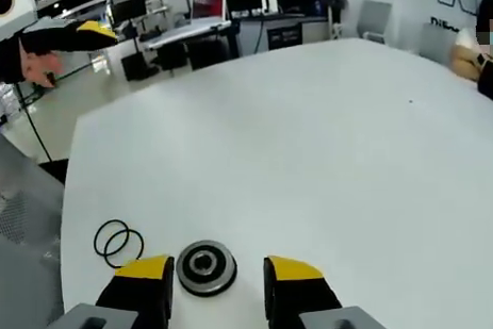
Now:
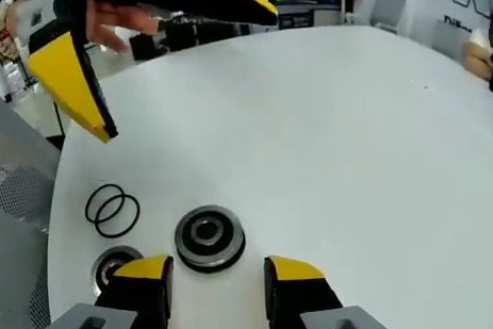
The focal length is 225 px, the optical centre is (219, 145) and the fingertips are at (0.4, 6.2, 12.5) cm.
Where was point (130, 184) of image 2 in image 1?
[133, 219]
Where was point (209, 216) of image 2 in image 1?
[204, 250]
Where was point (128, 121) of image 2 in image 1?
[125, 151]
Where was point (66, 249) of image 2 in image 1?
[79, 279]
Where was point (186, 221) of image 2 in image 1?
[185, 255]
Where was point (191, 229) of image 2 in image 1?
[189, 261]
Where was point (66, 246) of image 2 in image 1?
[78, 275]
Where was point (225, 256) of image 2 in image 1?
[220, 283]
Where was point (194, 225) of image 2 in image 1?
[192, 258]
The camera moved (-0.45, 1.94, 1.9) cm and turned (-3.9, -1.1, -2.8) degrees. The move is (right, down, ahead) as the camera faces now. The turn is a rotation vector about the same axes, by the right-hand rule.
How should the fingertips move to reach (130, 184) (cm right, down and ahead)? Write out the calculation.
Same point in image 1: (133, 219)
Lens distortion: too large to triangulate
Depth by eye: about 19.3 cm
Right of the camera: about -8.2 cm
Down from the camera: about 3.6 cm
Offset = (right, down, depth) - fingertips = (-8.2, 3.6, 19.3) - (0.4, 6.2, 12.5) = (-8.6, -2.6, 6.8) cm
Is that point where the fingertips would close? no
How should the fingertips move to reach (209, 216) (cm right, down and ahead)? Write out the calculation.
Same point in image 1: (204, 250)
Lens distortion: too large to triangulate
Depth by eye: about 13.7 cm
Right of the camera: about -0.7 cm
Down from the camera: about 4.5 cm
Offset = (right, down, depth) - fingertips = (-0.7, 4.5, 13.7) - (0.4, 6.2, 12.5) = (-1.1, -1.7, 1.2) cm
Is that point where the fingertips would close? maybe
